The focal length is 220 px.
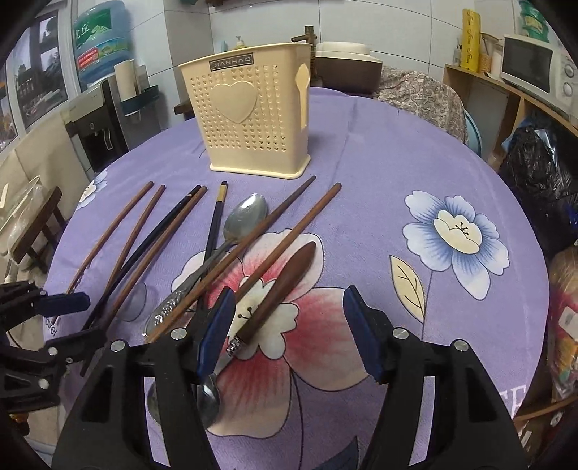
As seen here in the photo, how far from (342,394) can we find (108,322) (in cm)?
19.4

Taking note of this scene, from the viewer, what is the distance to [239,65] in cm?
16.8

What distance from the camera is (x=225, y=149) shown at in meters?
0.258

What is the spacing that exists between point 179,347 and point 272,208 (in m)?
0.175

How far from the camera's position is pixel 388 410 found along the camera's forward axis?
0.041m

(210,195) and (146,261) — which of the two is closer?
(146,261)

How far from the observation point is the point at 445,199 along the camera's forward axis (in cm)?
22.0

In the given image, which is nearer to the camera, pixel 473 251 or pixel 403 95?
pixel 473 251

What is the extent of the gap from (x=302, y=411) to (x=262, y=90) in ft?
0.859

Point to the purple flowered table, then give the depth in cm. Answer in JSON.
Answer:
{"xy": [361, 174], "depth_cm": 25.9}

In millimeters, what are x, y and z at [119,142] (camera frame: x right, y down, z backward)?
(-702, -375, -661)

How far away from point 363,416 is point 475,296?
0.135 m

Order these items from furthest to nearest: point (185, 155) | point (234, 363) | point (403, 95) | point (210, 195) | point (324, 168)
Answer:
point (403, 95) > point (185, 155) > point (324, 168) > point (210, 195) > point (234, 363)

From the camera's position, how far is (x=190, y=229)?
0.695 feet

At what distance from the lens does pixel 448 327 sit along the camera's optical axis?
12.5 centimetres

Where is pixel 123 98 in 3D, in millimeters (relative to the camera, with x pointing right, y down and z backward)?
(-644, -524, -559)

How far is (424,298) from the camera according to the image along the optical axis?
0.145 meters

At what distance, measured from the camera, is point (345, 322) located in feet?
0.462
